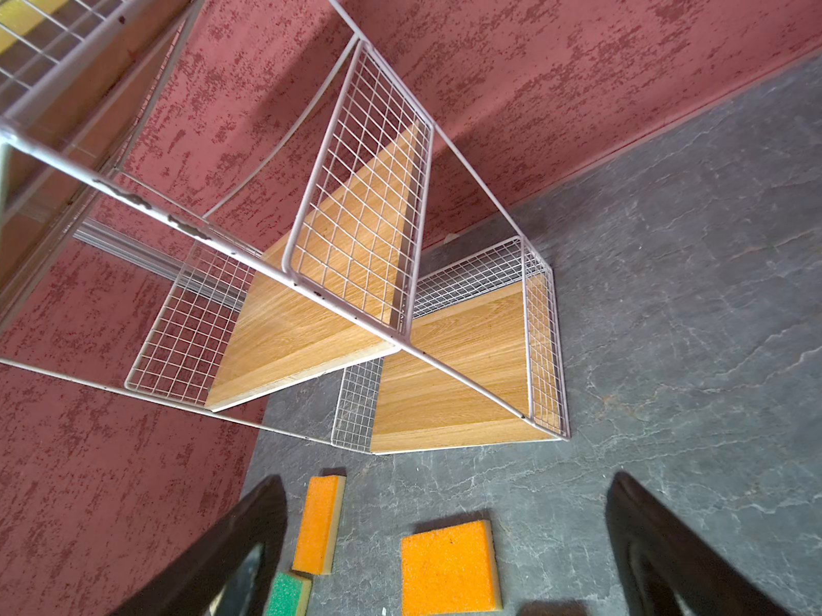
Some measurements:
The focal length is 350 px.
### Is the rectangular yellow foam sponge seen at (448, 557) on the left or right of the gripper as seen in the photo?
right

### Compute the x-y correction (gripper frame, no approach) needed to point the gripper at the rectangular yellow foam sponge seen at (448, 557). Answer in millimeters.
right: 11 millimetres, then down: 303 millimetres

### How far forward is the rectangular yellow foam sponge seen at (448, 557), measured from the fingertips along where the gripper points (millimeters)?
about 149 millimetres

